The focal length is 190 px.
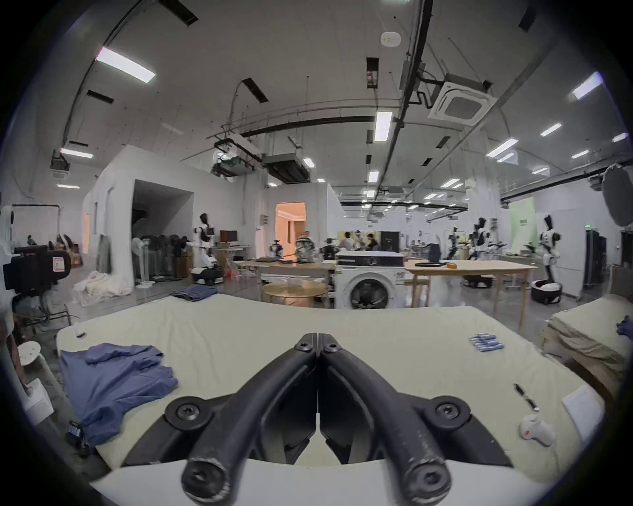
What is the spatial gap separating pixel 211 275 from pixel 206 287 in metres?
2.741

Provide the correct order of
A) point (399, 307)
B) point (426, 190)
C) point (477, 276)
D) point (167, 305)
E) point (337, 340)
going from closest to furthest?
point (337, 340)
point (167, 305)
point (399, 307)
point (477, 276)
point (426, 190)

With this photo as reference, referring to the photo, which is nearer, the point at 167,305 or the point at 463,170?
the point at 167,305

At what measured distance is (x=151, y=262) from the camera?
3673 mm

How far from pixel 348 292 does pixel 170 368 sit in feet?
4.666

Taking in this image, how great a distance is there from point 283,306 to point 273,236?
6177mm

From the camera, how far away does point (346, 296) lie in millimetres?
1621

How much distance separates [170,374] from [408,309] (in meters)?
1.183

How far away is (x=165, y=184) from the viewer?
11.806 ft

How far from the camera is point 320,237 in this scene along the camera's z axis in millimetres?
6795

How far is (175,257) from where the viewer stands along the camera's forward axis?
13.672 feet

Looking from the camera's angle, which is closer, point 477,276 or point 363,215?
point 477,276

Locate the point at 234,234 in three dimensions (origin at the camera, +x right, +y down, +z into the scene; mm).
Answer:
(-2747, -650, 5930)

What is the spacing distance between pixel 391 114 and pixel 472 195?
478.9 cm

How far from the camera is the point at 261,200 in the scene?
6.734 m

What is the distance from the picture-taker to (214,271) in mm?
3697

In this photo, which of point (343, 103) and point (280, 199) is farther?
point (280, 199)

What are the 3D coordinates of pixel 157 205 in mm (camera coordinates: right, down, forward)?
(-5505, -1672, 4828)

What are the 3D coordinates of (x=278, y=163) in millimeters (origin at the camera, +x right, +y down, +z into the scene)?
(-1189, -2823, 5373)

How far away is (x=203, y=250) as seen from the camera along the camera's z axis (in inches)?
146.73

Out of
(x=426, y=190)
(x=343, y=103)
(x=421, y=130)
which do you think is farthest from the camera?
(x=426, y=190)

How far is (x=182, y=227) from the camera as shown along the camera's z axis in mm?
4688

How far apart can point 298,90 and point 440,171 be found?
23.479 ft
